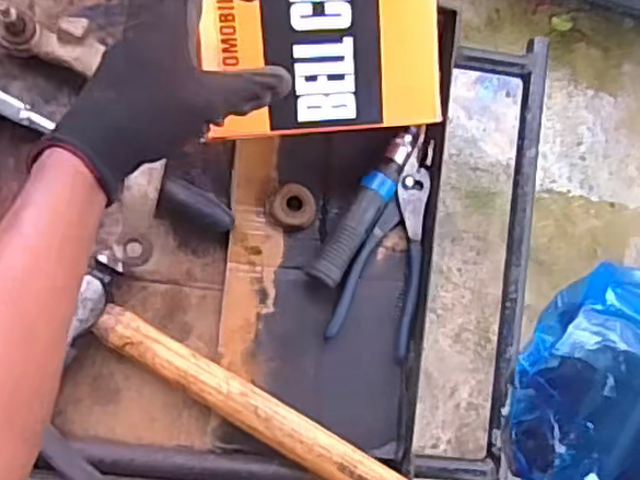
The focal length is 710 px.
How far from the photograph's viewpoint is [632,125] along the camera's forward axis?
60.40 inches

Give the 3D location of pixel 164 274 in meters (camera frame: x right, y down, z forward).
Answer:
(-0.137, 0.032, 0.643)

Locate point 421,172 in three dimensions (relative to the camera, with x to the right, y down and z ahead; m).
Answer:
(0.095, -0.062, 0.663)

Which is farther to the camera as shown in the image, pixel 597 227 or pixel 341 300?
pixel 597 227

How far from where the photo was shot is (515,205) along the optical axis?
67.5cm

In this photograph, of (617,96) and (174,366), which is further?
(617,96)

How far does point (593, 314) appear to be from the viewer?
39.1 centimetres

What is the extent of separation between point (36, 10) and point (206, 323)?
1.038ft

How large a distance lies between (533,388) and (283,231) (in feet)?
1.007

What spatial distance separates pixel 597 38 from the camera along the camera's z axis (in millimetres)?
1575

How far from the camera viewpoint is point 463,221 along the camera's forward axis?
1.494 metres

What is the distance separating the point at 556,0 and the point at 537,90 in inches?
39.77

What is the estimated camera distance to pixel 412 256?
648 mm

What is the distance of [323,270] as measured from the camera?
2.047ft

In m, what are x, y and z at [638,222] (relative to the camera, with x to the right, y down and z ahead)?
(0.697, -0.038, 1.528)

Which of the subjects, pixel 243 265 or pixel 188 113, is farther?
pixel 243 265

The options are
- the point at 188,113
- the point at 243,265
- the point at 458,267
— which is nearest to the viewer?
the point at 188,113

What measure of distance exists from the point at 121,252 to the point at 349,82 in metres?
0.230

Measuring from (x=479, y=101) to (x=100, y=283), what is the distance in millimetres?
1073

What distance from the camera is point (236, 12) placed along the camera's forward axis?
548 millimetres

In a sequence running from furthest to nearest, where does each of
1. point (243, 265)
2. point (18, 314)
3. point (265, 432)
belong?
1. point (243, 265)
2. point (265, 432)
3. point (18, 314)

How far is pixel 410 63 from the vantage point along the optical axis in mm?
579

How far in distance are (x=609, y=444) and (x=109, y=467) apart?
15.49 inches
